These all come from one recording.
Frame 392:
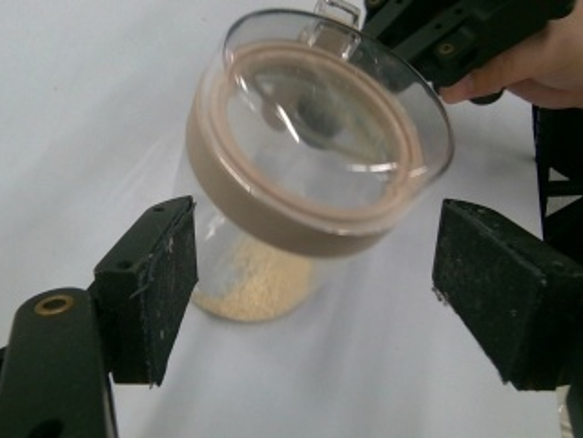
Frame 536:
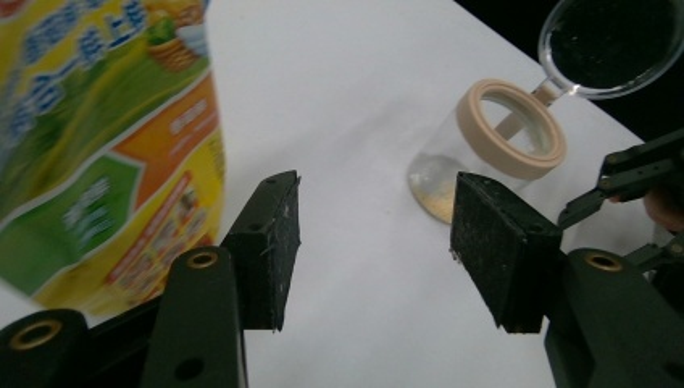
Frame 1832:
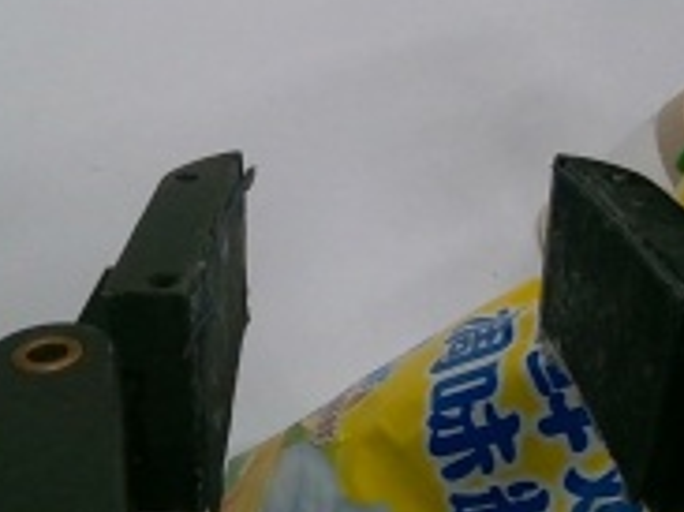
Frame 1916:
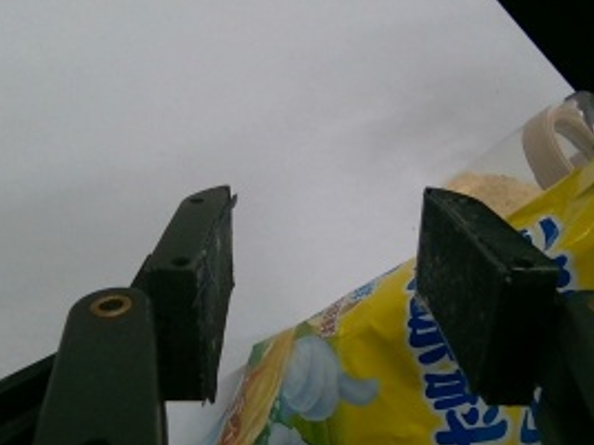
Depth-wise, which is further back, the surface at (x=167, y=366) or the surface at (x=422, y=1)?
The surface at (x=422, y=1).
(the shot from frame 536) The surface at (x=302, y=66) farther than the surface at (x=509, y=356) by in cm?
Approximately 8.6 cm.
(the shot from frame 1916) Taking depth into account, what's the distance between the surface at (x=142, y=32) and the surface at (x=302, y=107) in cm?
Approximately 11.5 cm.
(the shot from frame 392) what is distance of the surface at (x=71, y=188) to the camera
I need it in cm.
Approximately 18.0 cm.
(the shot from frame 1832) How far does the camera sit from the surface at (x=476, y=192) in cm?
Approximately 37.5 cm.
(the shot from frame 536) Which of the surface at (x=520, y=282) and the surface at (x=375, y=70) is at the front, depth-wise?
The surface at (x=520, y=282).
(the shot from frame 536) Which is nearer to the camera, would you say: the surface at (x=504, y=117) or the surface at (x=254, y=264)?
The surface at (x=254, y=264).
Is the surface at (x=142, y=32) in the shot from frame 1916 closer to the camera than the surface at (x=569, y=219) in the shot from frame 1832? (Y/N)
N.
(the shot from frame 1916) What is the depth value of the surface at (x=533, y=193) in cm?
Approximately 29.4 cm.
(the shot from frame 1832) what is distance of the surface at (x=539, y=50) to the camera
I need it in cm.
Approximately 45.3 cm.
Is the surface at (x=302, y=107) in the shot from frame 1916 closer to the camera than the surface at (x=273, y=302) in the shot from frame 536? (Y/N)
N.
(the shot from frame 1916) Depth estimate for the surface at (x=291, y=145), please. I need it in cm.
Approximately 31.3 cm.
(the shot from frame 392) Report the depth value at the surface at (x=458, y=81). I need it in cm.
Approximately 18.0 cm.
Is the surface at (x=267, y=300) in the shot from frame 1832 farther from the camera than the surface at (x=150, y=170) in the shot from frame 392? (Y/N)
Y.
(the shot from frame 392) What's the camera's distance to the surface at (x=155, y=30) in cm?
Approximately 25.1 cm.
